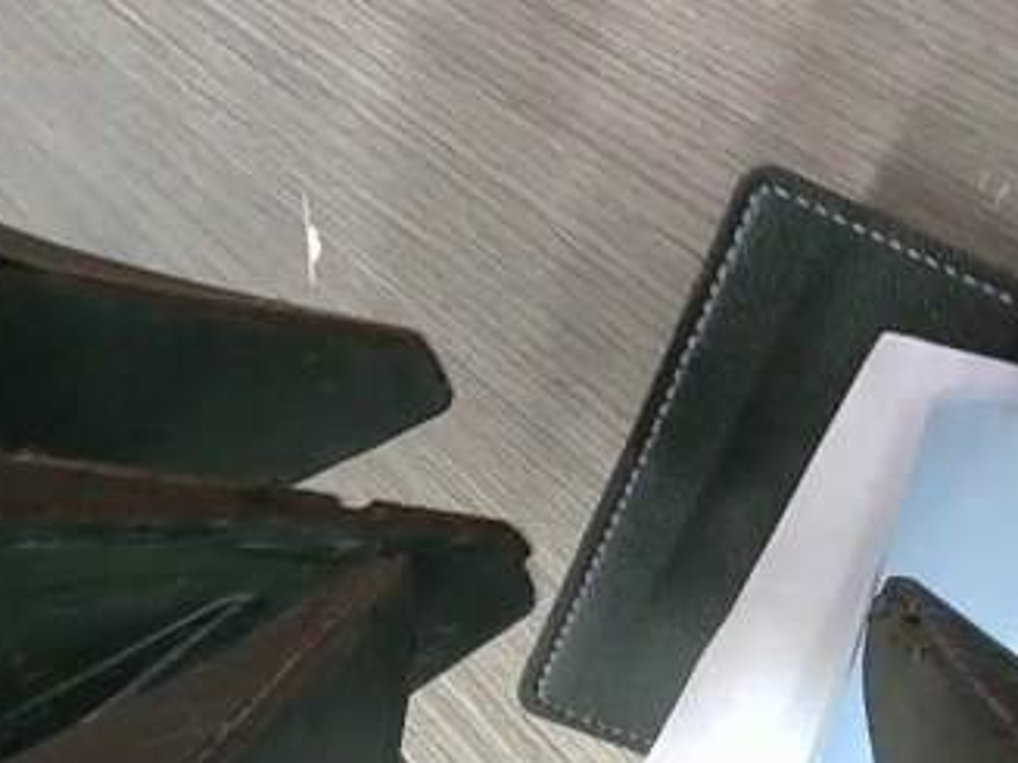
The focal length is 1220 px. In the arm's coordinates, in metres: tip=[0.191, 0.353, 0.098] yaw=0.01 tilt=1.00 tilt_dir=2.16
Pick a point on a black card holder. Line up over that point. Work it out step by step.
Black card holder: pixel (814, 275)
Going straight down, the gripper lands at: (938, 523)
Error right in the picture ≈ -0.005 m
Error up in the picture ≈ 0.040 m
Picture right, in the arm's axes = (cos(yaw), sin(yaw)) = (cos(0.01), sin(0.01)) = (1.000, 0.010)
Picture up, in the arm's axes = (-sin(yaw), cos(yaw)) = (-0.010, 1.000)
Move = error right × picture right + error up × picture up = -0.005 × (1.000, 0.010) + 0.040 × (-0.010, 1.000) = (-0.005, 0.040) m
New position = tip + move = (0.191, 0.353) + (-0.005, 0.040) = (0.186, 0.393) m
Distance to move = √((-0.005)² + 0.040²) = 0.040 m
Lined up already (within 0.02 m)? 0.040 ≥ 0.02, so no
